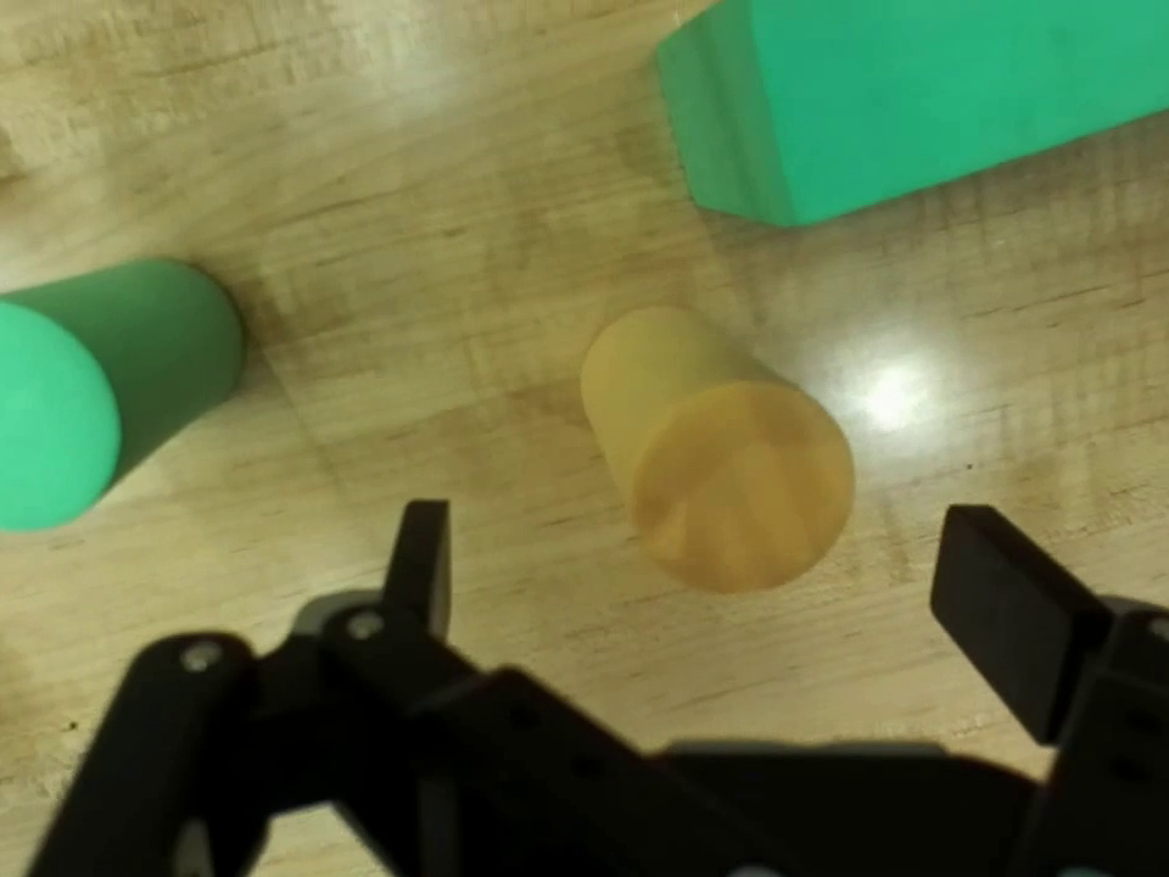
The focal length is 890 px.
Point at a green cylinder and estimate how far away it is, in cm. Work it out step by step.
Position in the image: (51, 375)
Edge pixels: (42, 286), (94, 503)
Span in pixels = √((94 − 42)² + (503 − 286)²) = 223 px
Physical span ≈ 3.8 cm
Depth = focal length × physical span / span in pixels = 890 × 3.8 / 223 = 15.2 cm
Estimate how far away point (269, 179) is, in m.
0.206
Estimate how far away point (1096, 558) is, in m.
0.237
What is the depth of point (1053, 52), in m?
0.131
